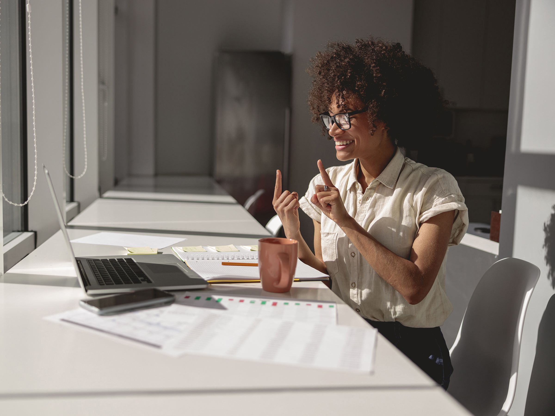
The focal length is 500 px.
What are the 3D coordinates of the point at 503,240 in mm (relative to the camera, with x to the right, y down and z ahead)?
(839, 122, 1841)

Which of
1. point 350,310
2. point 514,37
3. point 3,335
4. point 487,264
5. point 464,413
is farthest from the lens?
point 487,264

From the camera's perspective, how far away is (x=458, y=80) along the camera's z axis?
3525mm

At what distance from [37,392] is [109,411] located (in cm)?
11

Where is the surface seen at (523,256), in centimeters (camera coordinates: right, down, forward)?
(86, 17, 173)

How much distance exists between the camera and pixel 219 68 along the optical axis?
4590 mm

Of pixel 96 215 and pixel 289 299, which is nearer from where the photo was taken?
pixel 289 299

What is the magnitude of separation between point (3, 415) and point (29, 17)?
175 cm

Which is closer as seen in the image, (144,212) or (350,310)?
(350,310)

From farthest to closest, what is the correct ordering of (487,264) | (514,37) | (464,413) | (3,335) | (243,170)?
(243,170), (487,264), (514,37), (3,335), (464,413)

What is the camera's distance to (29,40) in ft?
5.95

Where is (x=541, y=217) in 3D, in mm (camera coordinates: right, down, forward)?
(874, 32, 1647)

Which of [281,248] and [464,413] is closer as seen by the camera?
[464,413]

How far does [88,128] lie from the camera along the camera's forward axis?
3.35 meters

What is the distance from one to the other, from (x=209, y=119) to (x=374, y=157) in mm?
4329

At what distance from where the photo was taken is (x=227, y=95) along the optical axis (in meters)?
4.63

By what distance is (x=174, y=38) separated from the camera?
5.40m

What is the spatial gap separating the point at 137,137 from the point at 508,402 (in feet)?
16.0

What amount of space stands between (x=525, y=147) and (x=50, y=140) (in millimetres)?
1828

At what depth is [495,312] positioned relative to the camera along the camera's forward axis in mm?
1291

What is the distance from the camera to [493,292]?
1317 millimetres

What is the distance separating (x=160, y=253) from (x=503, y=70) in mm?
2908

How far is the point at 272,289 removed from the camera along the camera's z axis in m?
1.04
